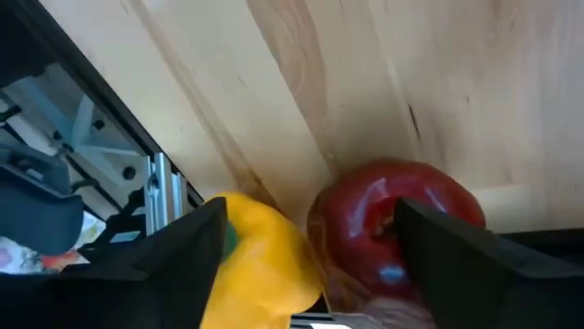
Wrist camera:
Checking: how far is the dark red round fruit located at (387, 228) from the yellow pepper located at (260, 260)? 5.2cm.
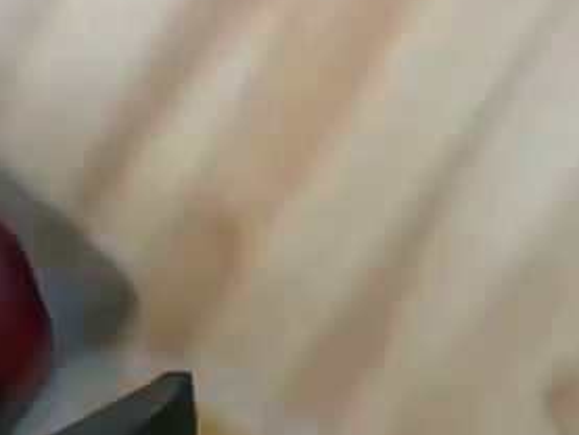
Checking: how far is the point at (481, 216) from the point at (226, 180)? 11.1cm.
